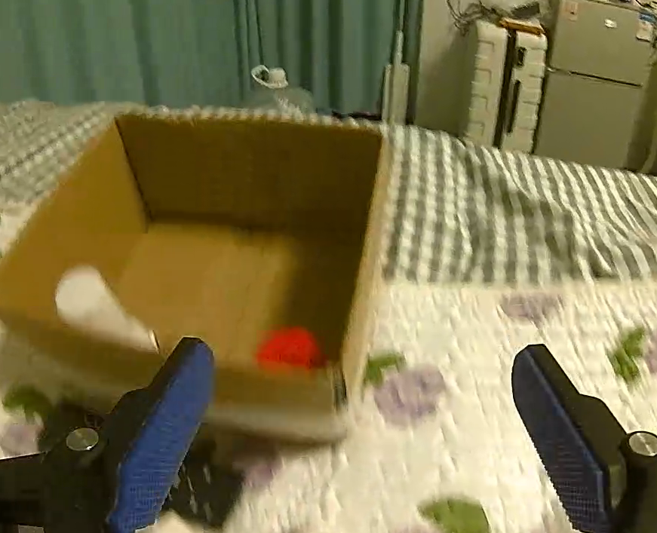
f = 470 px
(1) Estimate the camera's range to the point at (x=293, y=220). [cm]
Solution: About 38.4 cm from the camera.
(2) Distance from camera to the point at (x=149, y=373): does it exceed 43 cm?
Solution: no
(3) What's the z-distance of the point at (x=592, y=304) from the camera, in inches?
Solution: 12.1 in, roughly.
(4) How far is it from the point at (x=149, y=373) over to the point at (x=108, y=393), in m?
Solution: Around 0.073 m, point to point.
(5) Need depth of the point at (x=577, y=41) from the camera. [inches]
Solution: Somewhere near 54.0 in.
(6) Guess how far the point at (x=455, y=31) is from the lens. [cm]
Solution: The depth is 183.8 cm.
